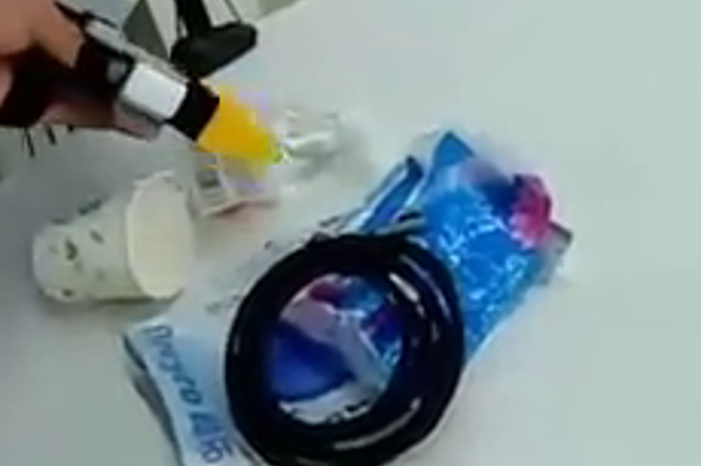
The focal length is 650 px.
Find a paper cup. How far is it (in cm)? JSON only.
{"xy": [123, 248], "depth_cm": 33.5}
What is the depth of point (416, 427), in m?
0.251
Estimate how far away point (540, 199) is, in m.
0.300
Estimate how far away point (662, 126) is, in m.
0.390
